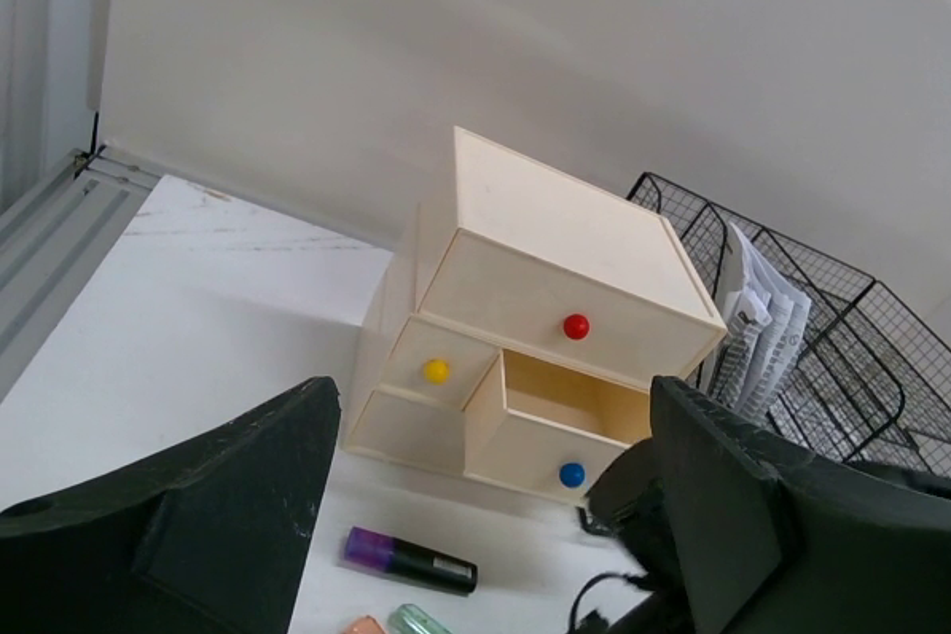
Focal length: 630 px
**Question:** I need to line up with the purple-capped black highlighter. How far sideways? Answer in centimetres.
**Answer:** Probably 7.2cm left.

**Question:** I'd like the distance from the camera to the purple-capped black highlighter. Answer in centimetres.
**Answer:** I'd estimate 46.4cm.

